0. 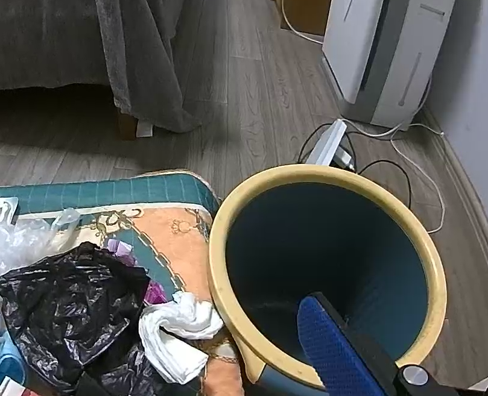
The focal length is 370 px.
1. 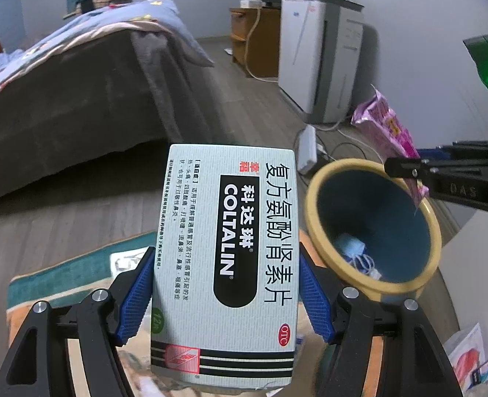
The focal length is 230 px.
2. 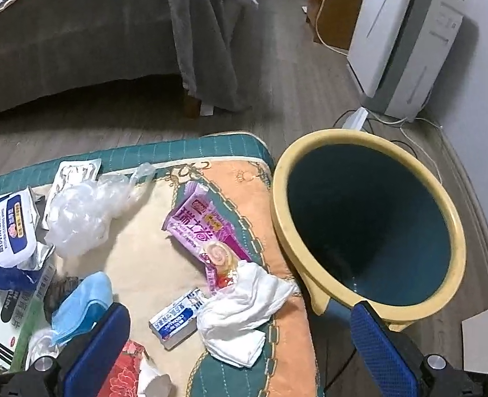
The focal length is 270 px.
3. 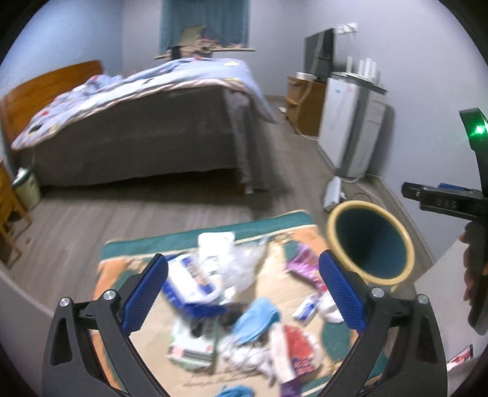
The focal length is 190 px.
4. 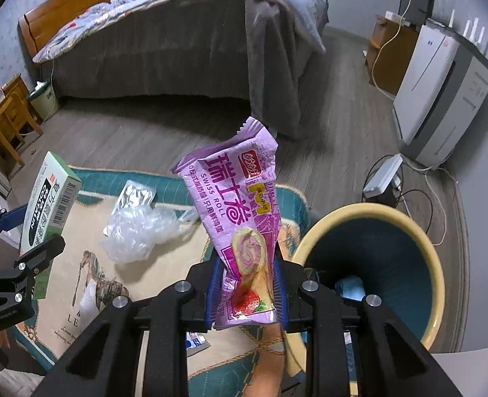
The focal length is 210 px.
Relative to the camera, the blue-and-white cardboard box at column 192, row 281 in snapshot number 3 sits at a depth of 0.270 meters.
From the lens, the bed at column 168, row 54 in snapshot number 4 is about 0.535 meters away.
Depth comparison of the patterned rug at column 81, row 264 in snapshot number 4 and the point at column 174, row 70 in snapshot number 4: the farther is the point at column 174, row 70 in snapshot number 4.
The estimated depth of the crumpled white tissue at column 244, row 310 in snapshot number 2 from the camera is 0.209 meters.
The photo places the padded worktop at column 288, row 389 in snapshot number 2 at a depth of 0.184 meters.
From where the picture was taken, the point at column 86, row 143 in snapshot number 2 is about 0.681 meters away.
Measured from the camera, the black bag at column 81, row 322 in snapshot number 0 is 0.245 meters away.
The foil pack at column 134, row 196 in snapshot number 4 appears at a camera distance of 0.284 meters.
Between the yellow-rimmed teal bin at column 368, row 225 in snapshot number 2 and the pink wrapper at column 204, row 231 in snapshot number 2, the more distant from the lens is the yellow-rimmed teal bin.
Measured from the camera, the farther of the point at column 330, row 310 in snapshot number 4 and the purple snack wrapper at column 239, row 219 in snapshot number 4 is the purple snack wrapper at column 239, row 219 in snapshot number 4.
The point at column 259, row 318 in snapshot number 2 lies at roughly 0.212 meters from the camera.
